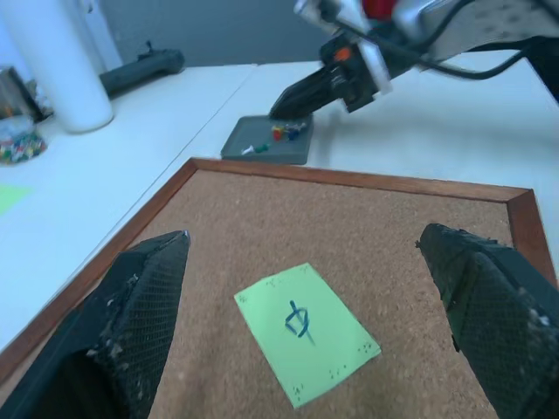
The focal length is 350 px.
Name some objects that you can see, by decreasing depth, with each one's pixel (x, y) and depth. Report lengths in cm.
1. bag of colorful pins: [19, 140], 42.6 cm
2. white paper roll: [44, 31], 41.7 cm
3. gray tray: [254, 130], 39.9 cm
4. colorful push pin: [278, 131], 38.2 cm
5. green sticky note: [10, 195], 36.9 cm
6. cork board: [244, 230], 25.9 cm
7. green sticky note: [310, 340], 18.4 cm

